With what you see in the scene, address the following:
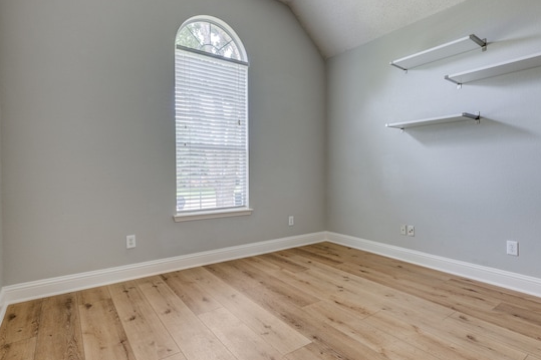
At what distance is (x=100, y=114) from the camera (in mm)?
2500

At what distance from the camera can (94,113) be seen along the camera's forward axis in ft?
8.12

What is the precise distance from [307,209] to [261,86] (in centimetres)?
168

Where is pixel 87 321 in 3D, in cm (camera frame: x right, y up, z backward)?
(-117, -91, -194)

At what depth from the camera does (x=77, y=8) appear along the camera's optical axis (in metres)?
2.39

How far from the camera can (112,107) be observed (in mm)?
2545

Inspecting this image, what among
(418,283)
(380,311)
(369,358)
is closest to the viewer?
(369,358)

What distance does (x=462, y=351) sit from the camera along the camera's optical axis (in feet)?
5.09

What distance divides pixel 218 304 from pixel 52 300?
1254 millimetres

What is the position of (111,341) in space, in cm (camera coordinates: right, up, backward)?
(-90, -91, -171)

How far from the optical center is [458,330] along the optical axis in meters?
1.76

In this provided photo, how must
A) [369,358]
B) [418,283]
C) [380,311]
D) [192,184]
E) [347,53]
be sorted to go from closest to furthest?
[369,358]
[380,311]
[418,283]
[192,184]
[347,53]

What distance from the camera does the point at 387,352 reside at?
5.11 feet

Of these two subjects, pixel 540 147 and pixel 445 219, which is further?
pixel 445 219

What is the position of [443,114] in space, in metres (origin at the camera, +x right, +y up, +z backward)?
(1.68, 0.64, -2.77)

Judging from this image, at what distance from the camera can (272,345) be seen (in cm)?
164

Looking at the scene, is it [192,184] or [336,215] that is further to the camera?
[336,215]

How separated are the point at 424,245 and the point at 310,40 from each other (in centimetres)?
290

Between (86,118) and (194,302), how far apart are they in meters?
1.72

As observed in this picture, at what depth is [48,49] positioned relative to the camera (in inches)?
90.5

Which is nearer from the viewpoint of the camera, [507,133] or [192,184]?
[507,133]

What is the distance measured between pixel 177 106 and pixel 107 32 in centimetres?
82

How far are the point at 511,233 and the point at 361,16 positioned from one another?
265 cm
